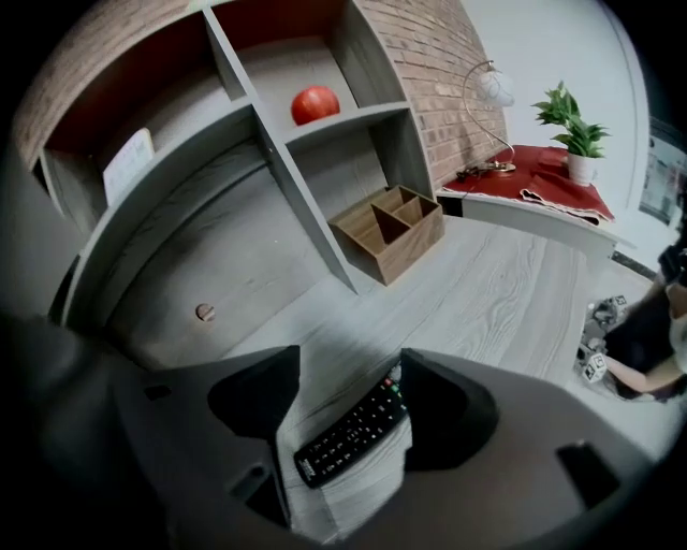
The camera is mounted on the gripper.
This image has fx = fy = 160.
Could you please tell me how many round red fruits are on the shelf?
There is one round red fruit on the shelf.
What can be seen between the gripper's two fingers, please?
A black remote control.
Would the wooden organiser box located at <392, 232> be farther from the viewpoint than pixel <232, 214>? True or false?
true
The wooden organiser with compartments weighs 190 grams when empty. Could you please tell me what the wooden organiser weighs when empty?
The wooden organiser weighs 190 grams when empty.
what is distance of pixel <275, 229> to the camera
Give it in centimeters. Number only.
31.7
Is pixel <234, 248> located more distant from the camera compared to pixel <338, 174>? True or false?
false
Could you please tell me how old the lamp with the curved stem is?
Can't tell from the photo.
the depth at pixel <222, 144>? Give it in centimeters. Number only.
17.9
